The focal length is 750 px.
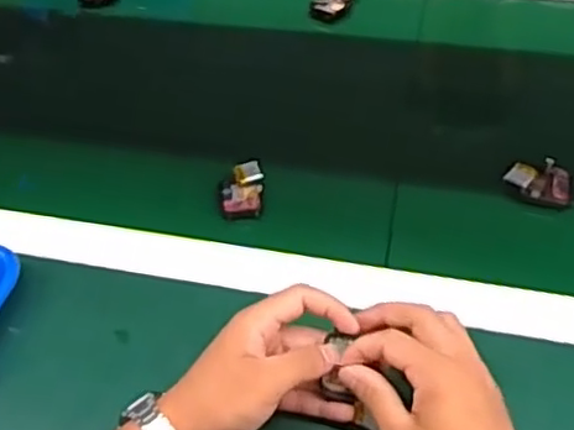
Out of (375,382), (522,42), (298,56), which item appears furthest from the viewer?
(298,56)

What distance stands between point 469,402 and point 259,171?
0.28 metres

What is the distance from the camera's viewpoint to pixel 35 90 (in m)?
1.42

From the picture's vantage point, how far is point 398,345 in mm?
450

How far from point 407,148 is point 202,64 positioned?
408mm

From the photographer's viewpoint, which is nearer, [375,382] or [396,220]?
[375,382]

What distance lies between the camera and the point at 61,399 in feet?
1.75

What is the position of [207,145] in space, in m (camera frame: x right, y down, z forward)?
(-0.157, -0.137, 1.436)

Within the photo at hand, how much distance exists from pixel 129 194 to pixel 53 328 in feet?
0.50

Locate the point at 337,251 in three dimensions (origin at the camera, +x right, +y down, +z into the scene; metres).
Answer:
(0.039, 0.028, 0.605)

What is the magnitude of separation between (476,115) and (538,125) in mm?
100

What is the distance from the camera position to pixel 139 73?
4.565 ft

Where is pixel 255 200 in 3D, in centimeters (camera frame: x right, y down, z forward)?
(-2.8, -1.3, 62.5)

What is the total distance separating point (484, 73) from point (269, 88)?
38.8 centimetres

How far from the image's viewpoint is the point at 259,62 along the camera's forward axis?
1.36m

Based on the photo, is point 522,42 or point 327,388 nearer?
point 327,388

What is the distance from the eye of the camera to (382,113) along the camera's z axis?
4.323ft

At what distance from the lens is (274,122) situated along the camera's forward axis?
1.40 m

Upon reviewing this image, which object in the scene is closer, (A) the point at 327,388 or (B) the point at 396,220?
(A) the point at 327,388

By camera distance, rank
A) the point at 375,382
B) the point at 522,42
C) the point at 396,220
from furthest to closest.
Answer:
the point at 522,42
the point at 396,220
the point at 375,382

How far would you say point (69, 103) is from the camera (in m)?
1.44

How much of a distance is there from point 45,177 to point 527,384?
433 millimetres

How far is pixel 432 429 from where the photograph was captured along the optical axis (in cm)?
42.5
